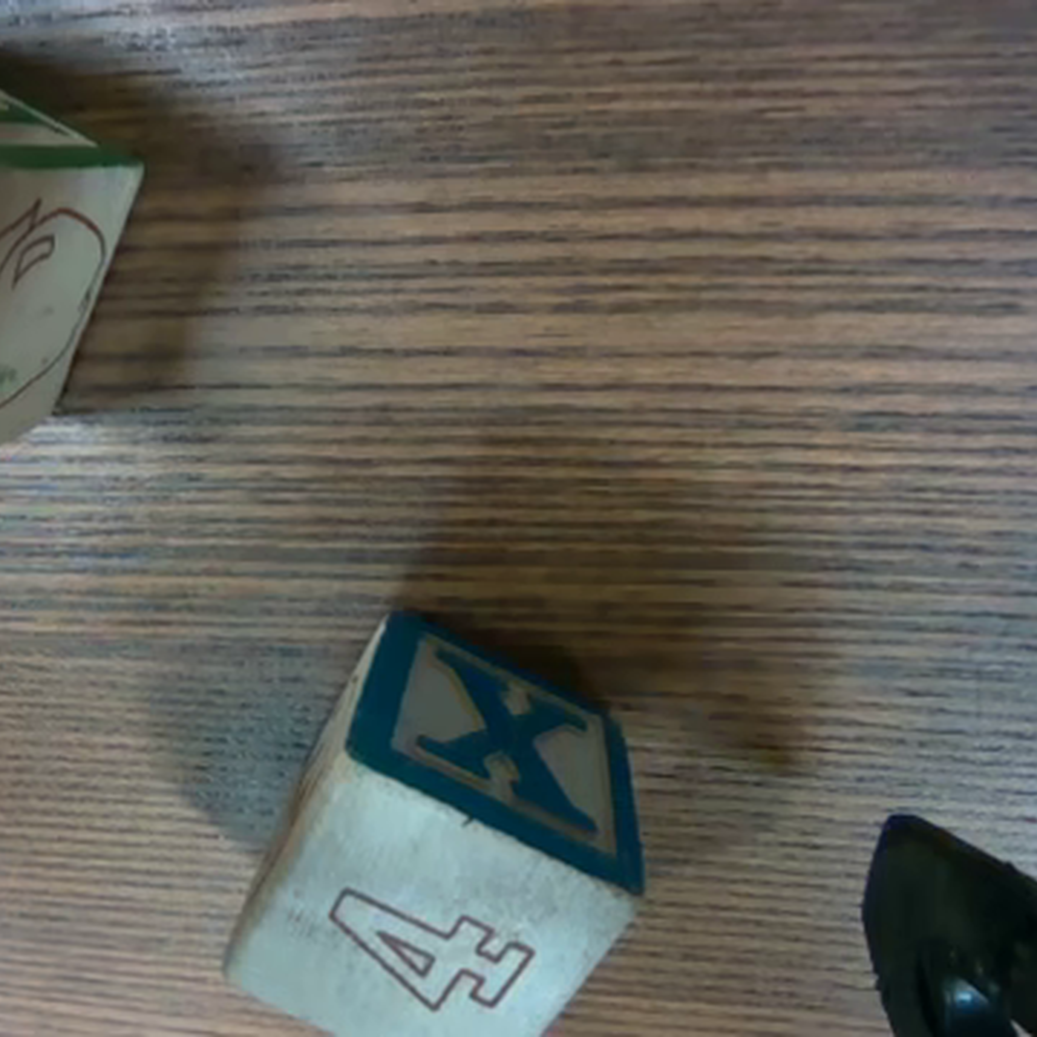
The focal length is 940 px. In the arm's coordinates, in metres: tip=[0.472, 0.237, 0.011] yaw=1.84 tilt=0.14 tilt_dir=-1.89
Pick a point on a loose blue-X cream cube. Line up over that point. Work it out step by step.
Loose blue-X cream cube: at (456, 839)
Where the gripper would land: (415, 858)
Gap right in the image ≈ 0.004 m
Gap up in the image ≈ 0.012 m
Image right, in the arm's axes = (cos(yaw), sin(yaw)) = (cos(1.84), sin(1.84)) = (-0.266, 0.964)
Image up, in the arm's axes = (-sin(yaw), cos(yaw)) = (-0.964, -0.266)
Move = gap right * image right + gap up * image up = 0.004 * (-0.266, 0.964) + 0.012 * (-0.964, -0.266) = (-0.013, 0.001) m
Target = tip + move = (0.472, 0.237) + (-0.013, 0.001) = (0.459, 0.238) m
Length of the move = sqrt((-0.013)^2 + 0.001^2) = 0.013 m
Lined up already (within 0.02 m)? 0.013 < 0.02, so yes
